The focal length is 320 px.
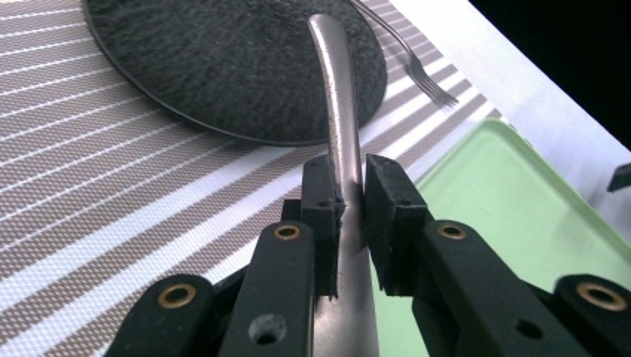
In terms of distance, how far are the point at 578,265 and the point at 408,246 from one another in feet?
0.905

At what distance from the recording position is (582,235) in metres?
0.286

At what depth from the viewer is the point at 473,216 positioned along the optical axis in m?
0.245

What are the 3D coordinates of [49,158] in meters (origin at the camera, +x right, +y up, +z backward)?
(-0.129, 0.009, -0.155)

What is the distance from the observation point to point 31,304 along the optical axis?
128 millimetres

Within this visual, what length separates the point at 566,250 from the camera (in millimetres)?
268

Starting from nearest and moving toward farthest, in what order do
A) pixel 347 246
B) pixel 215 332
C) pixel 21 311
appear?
pixel 215 332 < pixel 347 246 < pixel 21 311

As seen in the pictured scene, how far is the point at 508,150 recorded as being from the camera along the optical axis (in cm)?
30.7

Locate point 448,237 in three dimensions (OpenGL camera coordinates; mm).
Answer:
(29, -13, -70)

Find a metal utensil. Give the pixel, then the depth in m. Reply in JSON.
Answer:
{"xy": [338, 125], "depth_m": 0.104}

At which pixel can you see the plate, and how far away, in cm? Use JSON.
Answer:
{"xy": [225, 67], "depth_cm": 21.2}

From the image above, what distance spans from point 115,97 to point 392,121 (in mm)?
197

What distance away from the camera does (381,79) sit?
250 mm

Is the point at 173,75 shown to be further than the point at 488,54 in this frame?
No

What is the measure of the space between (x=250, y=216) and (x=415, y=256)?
0.119 meters

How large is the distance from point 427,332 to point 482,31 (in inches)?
18.52

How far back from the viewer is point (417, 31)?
360 millimetres

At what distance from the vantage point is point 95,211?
0.499ft

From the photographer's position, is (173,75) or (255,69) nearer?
(173,75)
